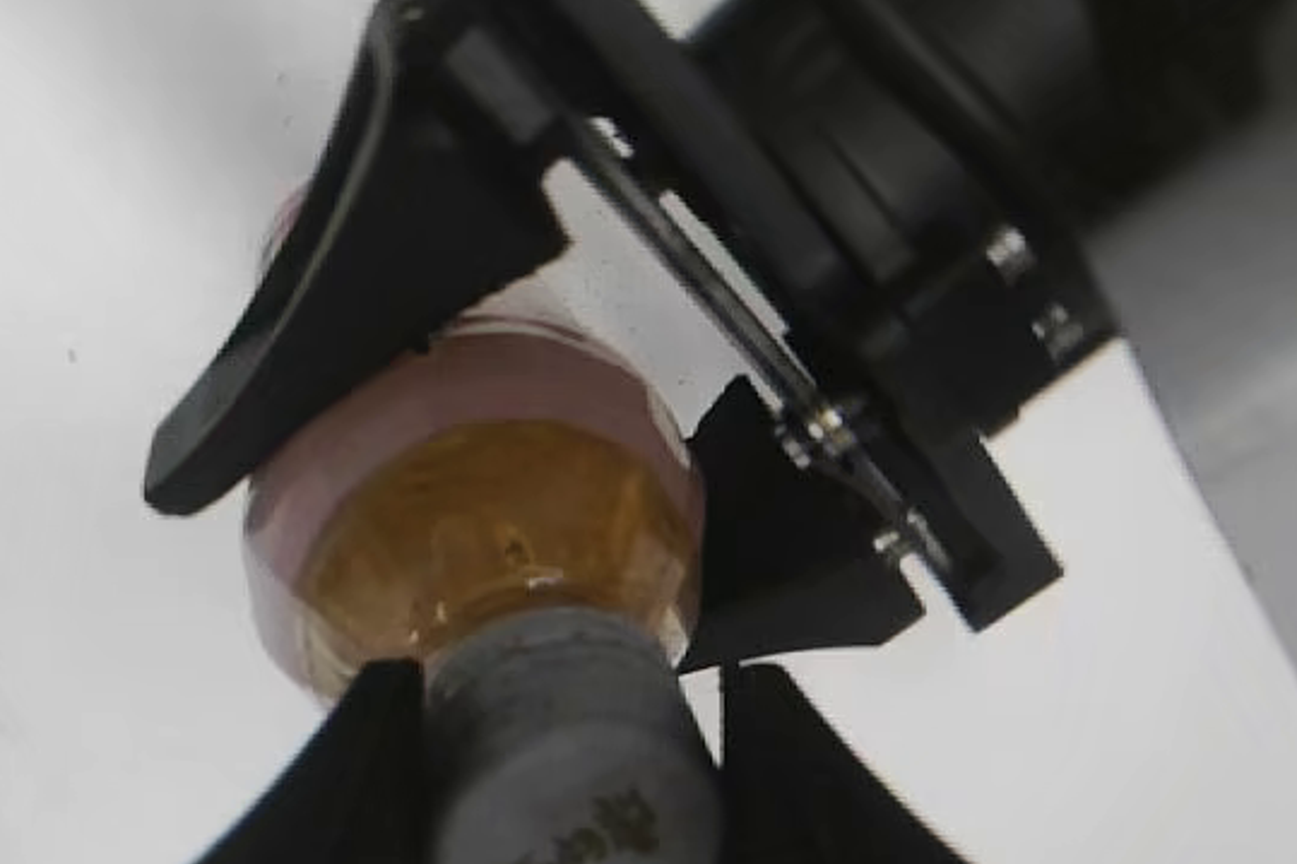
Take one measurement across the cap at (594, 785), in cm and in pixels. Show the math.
True size ≈ 2.6 cm
Endpoints: (434, 785), (718, 785)
Size in pixels = 718 - 434 = 284 px
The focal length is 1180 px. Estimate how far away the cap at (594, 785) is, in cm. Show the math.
Depth = focal length * true size / size in pixels = 1180 * 2.6 / 284 = 10.8 cm
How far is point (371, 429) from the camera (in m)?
0.14
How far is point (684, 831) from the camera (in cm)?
10.9
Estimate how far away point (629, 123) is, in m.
0.14
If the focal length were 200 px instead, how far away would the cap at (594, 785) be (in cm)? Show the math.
Depth = focal length * true size / size in pixels = 200 * 2.6 / 284 = 1.8 cm
